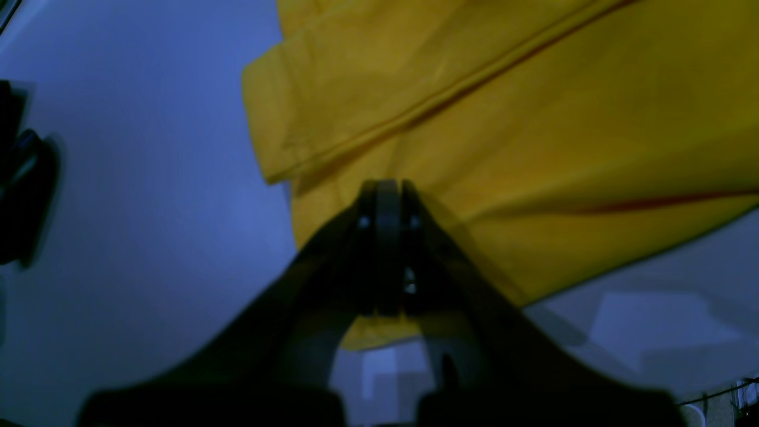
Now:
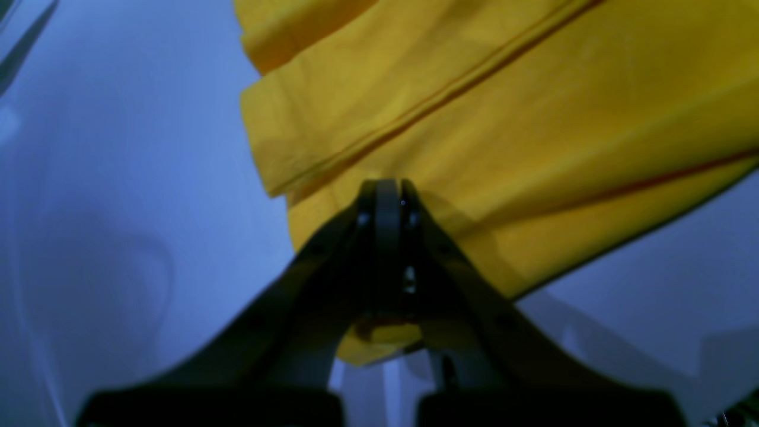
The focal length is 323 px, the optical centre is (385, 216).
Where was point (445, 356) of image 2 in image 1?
on the gripper
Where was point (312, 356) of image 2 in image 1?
on the gripper
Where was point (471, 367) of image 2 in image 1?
on the gripper
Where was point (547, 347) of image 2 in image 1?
on the gripper
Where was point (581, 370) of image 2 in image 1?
on the gripper
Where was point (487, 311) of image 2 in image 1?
on the gripper
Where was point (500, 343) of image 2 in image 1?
on the gripper
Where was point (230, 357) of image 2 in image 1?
on the gripper
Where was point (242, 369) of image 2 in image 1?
on the gripper
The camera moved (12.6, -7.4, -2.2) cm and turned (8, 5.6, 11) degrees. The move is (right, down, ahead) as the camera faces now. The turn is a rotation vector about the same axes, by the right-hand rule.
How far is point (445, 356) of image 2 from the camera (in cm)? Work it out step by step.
Match in image 1: it moves with the camera, so can't triangulate
Estimated depth ≈ 8.2 cm
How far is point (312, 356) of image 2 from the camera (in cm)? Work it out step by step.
Match in image 1: it moves with the camera, so can't triangulate
Estimated depth ≈ 7.7 cm
